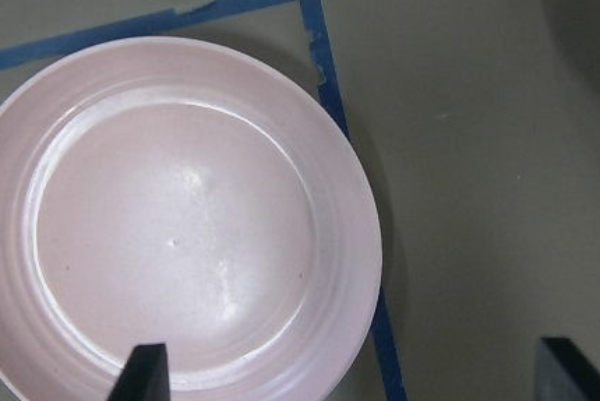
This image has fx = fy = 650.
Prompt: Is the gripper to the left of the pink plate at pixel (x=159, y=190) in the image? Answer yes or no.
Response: no

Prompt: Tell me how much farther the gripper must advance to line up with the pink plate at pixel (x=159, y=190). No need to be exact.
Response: 6in

